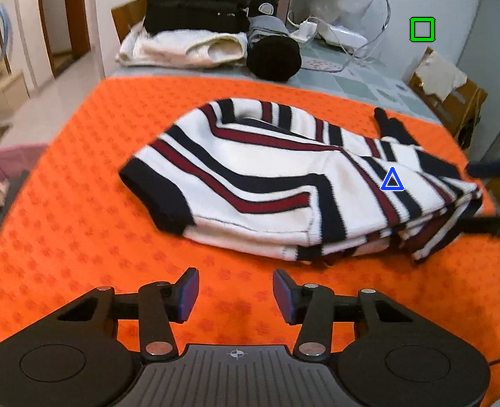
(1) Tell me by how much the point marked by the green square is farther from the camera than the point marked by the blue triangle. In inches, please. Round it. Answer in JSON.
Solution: {"result_in": 25}
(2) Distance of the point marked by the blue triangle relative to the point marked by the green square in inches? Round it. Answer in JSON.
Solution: {"result_in": 50}
